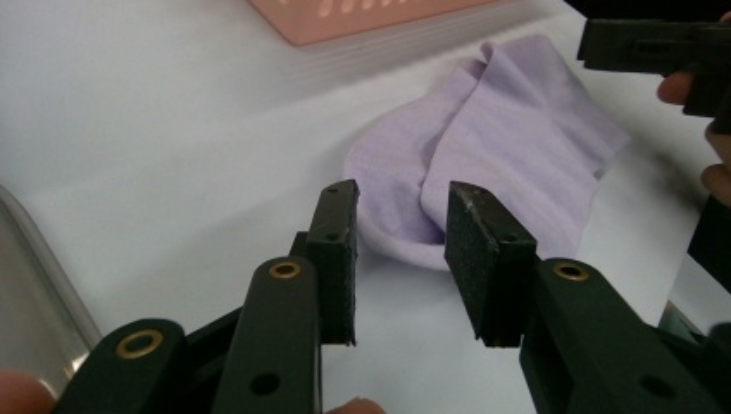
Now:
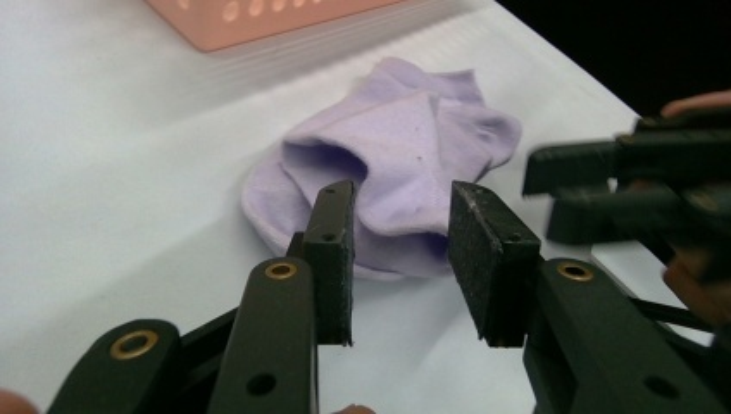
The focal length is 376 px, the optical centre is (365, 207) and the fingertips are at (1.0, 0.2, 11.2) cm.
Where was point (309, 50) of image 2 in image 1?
[391, 49]
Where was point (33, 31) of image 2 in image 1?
[149, 24]
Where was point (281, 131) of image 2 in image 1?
[364, 124]
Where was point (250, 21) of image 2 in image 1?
[341, 18]
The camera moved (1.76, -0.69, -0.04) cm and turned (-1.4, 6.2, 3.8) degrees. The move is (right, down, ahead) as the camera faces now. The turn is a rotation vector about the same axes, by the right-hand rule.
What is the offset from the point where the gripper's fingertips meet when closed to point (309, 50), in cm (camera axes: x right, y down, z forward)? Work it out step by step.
Same point in image 1: (391, 49)
Lens distortion: small
With the camera's turn undone = (391, 49) rotated by (1.4, -6.2, -3.8) degrees = (339, 38)
Shift in x = 339 − 309 = 30 px
Pixels from centre = 339 − 365 = -26 px
Depth = (focal length × move right − pixels from centre × move ahead) / shift = (376 × 1.76 − (-26) × (-0.04)) / 30 = (661.76 − 1.04) / 30 = 660.72 / 30 = 22.0 cm
Right of the camera = (x − centre x) × depth / focal length = (309 − 365) × 22.0 / 376 = -3.3 cm
Down from the camera = (y − centre y) × depth / focal length = (50 − 207) × 22.0 / 376 = -9.2 cm
From the fingertips = (right, down, depth) − fingertips = (-3.3, -9.2, 22.0) − (1.0, 0.2, 11.2) = (-4.3, -9.4, 10.8) cm
Between the fingers? no
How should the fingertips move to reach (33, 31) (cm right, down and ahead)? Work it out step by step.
Same point in image 1: (149, 24)
Lens distortion: small
With the camera's turn undone = (149, 24) rotated by (1.4, -6.2, -3.8) degrees = (74, 16)
Shift in x = 74 − 33 = 41 px
Pixels from centre = 74 − 365 = -291 px
Depth = (focal length × move right − pixels from centre × move ahead) / shift = (376 × 1.76 − (-291) × (-0.04)) / 41 = (661.76 − 11.64) / 41 = 650.12 / 41 = 15.9 cm
Right of the camera ≈ -14.2 cm
Down from the camera ≈ -7.5 cm
From the fingertips = (right, down, depth) − fingertips = (-14.2, -7.5, 15.9) − (1.0, 0.2, 11.2) = (-15.2, -7.7, 4.7) cm
Between the fingers? no
